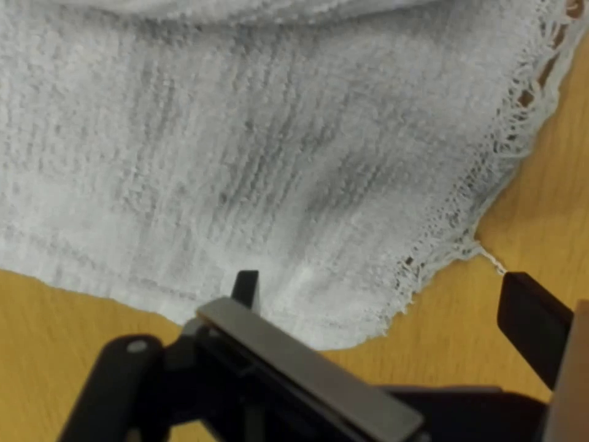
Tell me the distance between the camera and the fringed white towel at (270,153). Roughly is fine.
17 cm.
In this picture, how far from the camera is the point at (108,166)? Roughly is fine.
17 cm.
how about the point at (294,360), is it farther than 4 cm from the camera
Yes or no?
Yes.
